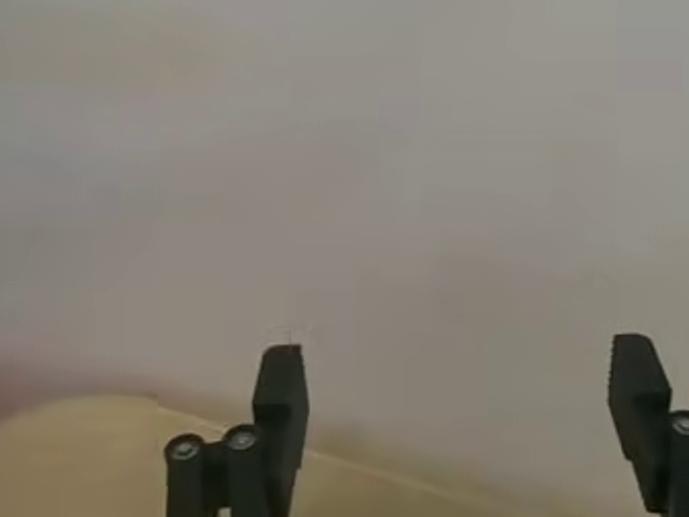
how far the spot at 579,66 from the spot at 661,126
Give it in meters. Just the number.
0.031

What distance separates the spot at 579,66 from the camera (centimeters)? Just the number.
22.2

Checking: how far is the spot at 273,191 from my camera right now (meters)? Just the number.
0.270

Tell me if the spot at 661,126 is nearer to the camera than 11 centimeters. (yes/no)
no

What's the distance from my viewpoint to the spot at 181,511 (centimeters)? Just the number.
13.9

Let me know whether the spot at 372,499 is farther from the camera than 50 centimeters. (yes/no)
no

